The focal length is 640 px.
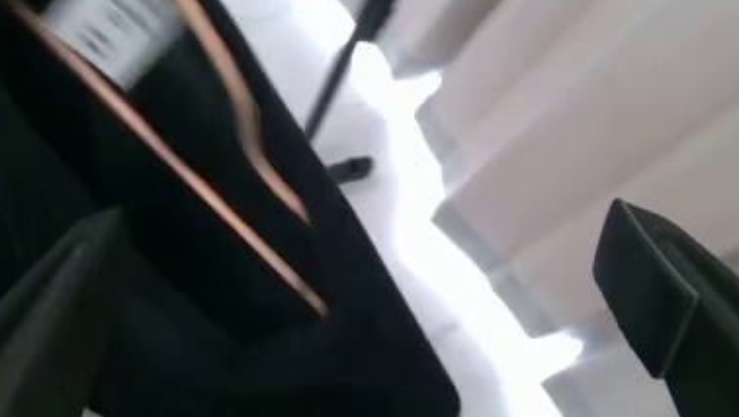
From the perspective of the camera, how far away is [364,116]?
1350 millimetres

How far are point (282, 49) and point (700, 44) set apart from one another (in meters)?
0.789

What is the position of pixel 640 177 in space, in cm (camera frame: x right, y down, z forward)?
(40.6, -4.6, 99.6)

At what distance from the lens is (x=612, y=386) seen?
3.673 ft

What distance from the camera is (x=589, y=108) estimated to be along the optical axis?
1035 mm

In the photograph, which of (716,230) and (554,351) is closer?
(716,230)

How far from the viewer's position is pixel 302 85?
133.1cm

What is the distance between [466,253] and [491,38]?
411mm

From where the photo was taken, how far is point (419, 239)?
1267 millimetres

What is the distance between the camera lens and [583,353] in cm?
115.9

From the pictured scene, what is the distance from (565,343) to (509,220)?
0.249 meters

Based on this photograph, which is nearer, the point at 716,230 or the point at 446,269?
the point at 716,230

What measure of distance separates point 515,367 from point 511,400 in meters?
0.063

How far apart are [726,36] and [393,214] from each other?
0.630m

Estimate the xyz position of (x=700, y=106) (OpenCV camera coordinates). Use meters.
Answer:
(0.442, -0.136, 0.894)

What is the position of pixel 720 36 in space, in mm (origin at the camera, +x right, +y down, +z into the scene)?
(445, -219, 854)

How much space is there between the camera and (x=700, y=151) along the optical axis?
0.909 metres

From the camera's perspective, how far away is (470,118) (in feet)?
4.233

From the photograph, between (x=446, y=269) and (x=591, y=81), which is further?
(x=446, y=269)

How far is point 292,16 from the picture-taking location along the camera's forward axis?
4.578 ft

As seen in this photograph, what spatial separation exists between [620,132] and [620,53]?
0.378ft
